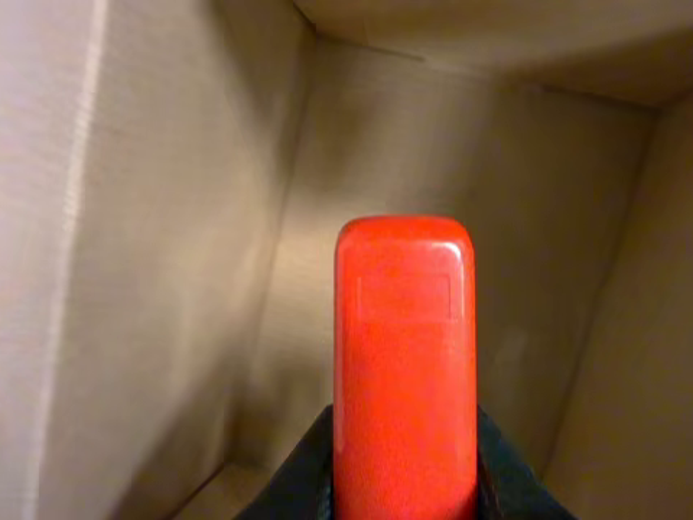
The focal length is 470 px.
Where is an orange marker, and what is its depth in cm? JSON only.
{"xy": [403, 254], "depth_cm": 6.7}
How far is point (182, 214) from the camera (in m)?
0.132
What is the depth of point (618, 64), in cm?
14.3
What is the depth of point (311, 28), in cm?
17.4
